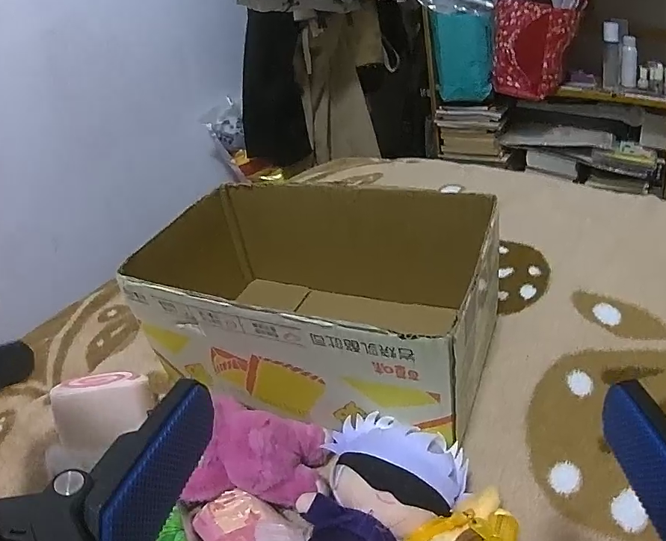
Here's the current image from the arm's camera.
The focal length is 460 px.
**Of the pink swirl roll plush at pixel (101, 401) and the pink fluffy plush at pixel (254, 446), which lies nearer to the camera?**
The pink fluffy plush

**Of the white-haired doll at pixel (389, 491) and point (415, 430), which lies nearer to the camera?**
The white-haired doll at pixel (389, 491)

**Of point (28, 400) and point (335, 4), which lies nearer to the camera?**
Point (28, 400)

